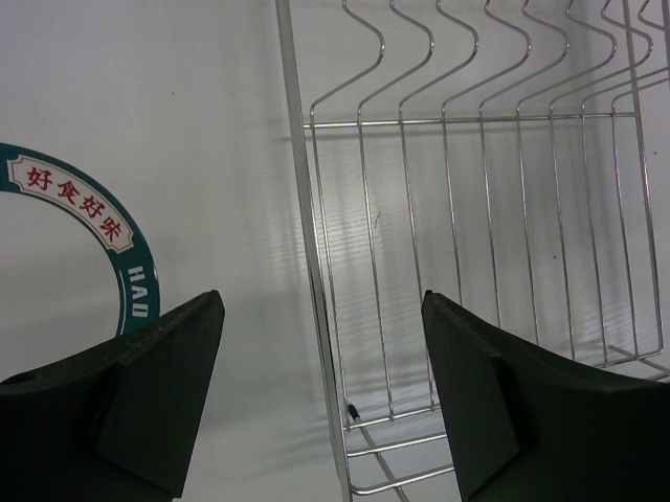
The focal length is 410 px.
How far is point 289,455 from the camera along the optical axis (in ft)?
0.898

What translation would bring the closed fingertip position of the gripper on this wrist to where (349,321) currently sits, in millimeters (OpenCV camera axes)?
(14, 30, 136)

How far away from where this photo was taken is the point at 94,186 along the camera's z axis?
245 millimetres

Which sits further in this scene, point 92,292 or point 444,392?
point 92,292

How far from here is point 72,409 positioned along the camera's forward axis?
0.065 m

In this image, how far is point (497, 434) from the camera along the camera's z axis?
0.270 feet

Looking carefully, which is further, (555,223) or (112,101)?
(555,223)

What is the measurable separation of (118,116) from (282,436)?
23.0 centimetres

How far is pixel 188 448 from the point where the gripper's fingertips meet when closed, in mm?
62

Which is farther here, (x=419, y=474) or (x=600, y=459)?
(x=419, y=474)

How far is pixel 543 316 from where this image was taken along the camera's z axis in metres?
0.327

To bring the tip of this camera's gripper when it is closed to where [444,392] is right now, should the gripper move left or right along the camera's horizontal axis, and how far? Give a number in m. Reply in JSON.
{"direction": "right", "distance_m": 0.038}

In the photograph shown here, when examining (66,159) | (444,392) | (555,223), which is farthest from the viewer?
(555,223)

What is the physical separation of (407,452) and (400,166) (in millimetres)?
207

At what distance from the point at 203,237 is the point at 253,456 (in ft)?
0.482

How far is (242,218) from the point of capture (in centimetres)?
26.8

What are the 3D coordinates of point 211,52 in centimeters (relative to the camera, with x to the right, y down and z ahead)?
(-8.2, -12.9, 26.5)

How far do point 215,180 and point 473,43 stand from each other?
0.224 metres

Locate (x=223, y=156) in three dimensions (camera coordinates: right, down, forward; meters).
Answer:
(-0.075, -0.062, 0.266)

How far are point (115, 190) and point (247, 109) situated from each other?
3.83 inches

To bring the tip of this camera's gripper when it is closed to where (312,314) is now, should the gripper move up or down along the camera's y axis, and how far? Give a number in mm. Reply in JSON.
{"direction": "down", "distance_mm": 24}

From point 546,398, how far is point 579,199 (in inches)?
12.95

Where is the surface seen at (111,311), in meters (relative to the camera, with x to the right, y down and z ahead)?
(-0.138, 0.036, 0.247)

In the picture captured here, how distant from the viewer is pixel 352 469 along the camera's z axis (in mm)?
285

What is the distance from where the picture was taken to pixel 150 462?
9.2cm

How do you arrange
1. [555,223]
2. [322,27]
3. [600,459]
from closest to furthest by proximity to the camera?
[600,459]
[322,27]
[555,223]

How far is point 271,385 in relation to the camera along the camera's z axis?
0.271m
